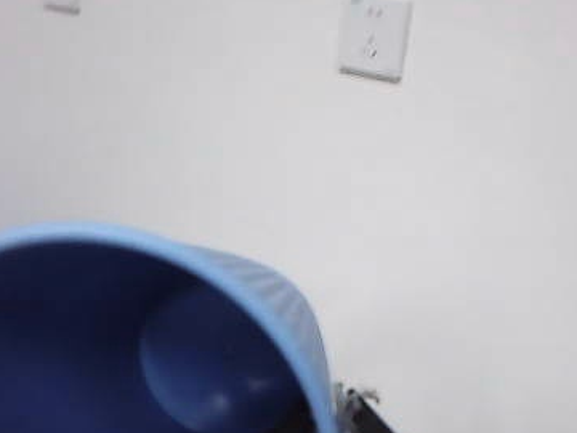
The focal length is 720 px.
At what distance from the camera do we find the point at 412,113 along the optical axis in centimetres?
81.5

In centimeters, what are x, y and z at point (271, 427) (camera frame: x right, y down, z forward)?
(-0.5, 6.3, 21.2)

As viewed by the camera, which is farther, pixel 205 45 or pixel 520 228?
pixel 205 45

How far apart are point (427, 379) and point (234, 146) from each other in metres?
0.39

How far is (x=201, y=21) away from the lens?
946 millimetres

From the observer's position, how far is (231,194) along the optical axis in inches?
39.09

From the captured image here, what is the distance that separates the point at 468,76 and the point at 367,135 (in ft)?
0.46

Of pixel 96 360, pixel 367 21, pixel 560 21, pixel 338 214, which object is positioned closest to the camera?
pixel 96 360

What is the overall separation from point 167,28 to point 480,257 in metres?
0.50

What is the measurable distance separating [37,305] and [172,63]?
0.86 metres

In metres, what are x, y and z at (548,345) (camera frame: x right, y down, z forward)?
(0.289, 0.143, 0.778)

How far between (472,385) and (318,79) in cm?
41.2

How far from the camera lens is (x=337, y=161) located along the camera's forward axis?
886mm

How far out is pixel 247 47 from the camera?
916mm

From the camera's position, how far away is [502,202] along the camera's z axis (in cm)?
77.7

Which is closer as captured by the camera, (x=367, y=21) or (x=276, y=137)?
(x=367, y=21)

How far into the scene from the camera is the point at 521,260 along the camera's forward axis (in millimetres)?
777

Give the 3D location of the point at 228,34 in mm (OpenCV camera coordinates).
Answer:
(-74, -225, 927)

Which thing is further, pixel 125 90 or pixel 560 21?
pixel 125 90

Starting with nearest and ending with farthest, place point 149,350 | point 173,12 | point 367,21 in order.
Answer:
point 149,350, point 367,21, point 173,12

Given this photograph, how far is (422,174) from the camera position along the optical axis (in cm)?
82.7

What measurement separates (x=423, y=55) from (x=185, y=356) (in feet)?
2.12

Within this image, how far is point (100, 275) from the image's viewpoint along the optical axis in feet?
0.56
